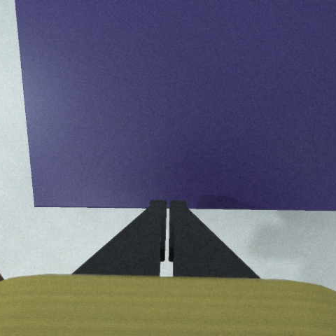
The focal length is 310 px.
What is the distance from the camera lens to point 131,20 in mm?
127

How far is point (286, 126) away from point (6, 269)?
18.0cm

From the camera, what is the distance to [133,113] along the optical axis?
133 mm

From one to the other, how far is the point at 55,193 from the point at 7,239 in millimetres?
71

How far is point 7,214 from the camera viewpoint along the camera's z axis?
186 mm

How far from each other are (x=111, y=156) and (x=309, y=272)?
121mm

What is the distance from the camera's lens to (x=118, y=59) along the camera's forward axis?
130mm

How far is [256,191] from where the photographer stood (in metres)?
0.131

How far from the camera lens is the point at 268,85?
124 millimetres

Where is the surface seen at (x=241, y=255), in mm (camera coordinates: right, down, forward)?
(40, 48, 170)

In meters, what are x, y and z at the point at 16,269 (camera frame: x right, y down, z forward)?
(-0.093, 0.062, 0.192)

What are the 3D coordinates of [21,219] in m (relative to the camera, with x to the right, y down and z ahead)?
(-0.087, 0.031, 0.186)

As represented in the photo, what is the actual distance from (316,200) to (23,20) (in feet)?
0.477

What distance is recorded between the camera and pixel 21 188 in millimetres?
182

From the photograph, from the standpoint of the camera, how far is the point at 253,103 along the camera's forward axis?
0.125 metres

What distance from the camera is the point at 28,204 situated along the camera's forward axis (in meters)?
0.183
